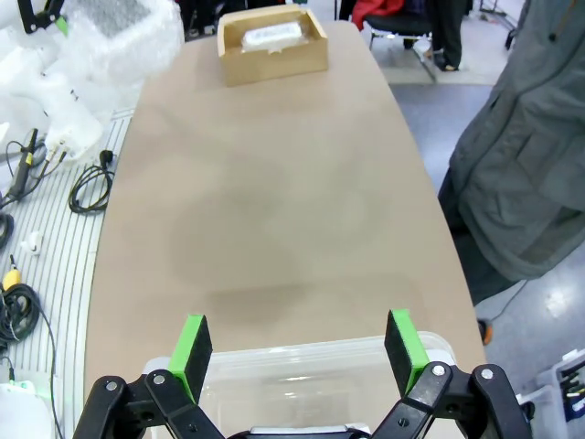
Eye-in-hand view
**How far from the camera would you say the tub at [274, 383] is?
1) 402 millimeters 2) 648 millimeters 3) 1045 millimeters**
1

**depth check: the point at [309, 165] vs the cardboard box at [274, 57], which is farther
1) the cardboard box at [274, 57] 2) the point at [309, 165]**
1

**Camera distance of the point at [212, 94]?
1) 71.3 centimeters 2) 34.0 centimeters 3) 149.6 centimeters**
1

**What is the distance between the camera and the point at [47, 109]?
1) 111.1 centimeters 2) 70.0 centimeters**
2

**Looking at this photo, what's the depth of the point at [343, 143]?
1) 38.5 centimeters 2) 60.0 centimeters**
2

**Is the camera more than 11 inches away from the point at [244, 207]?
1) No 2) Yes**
2

